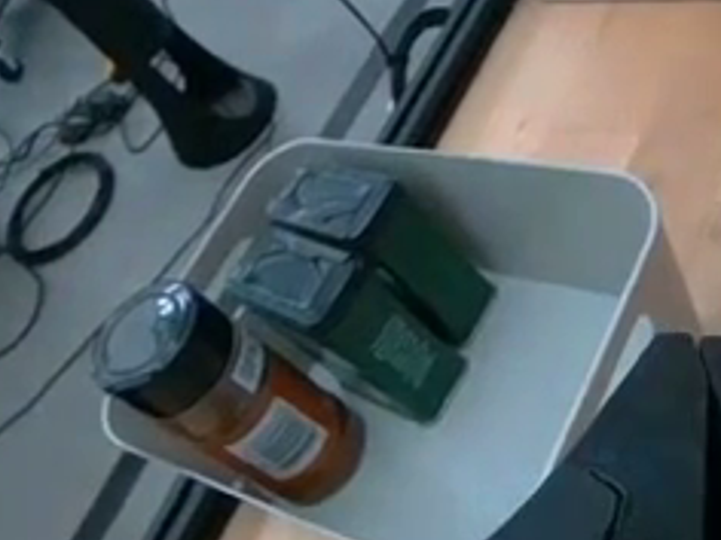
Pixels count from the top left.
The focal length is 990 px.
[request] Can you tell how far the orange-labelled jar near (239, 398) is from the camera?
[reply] 367 millimetres
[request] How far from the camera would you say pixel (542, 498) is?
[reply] 68 millimetres
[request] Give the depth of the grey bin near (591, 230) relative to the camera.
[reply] 352 millimetres
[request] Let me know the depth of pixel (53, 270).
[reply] 2283 millimetres
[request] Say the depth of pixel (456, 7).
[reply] 525 millimetres
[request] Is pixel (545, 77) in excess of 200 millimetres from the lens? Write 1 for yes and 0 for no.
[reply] 1
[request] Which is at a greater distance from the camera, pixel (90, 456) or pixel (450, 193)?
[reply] Pixel (90, 456)
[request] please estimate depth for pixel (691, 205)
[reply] 391 millimetres
